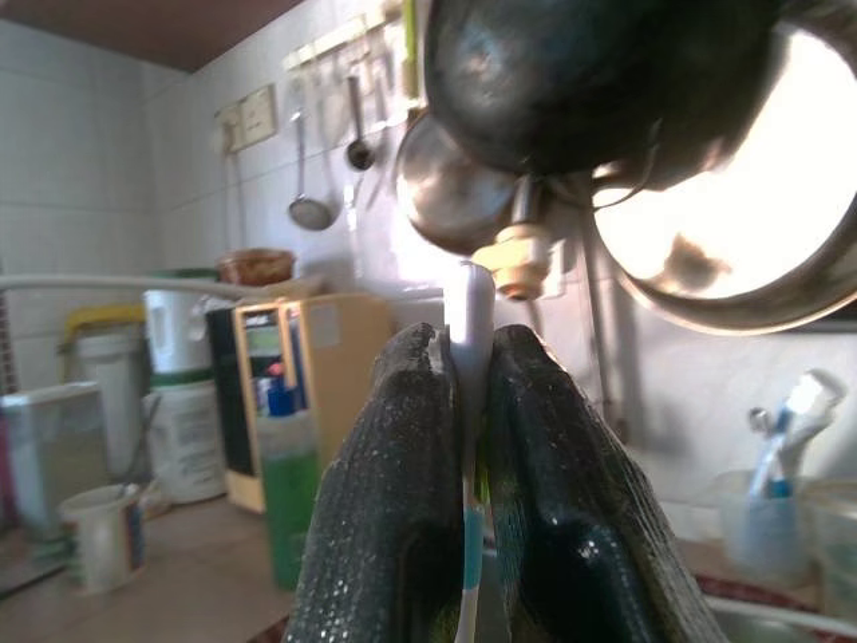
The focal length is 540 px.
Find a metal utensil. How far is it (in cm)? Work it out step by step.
Position in the image: (362, 154)
Endpoints: (360, 90), (360, 170)
Size in pixels = 170 - 90 = 80 px
True size ≈ 10.8 cm
Distance from the camera = focal length × true size / size in pixels = 540 × 10.8 / 80 = 72.9 cm
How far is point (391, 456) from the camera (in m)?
0.062
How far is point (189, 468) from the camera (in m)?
0.798
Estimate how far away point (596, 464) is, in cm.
6.2
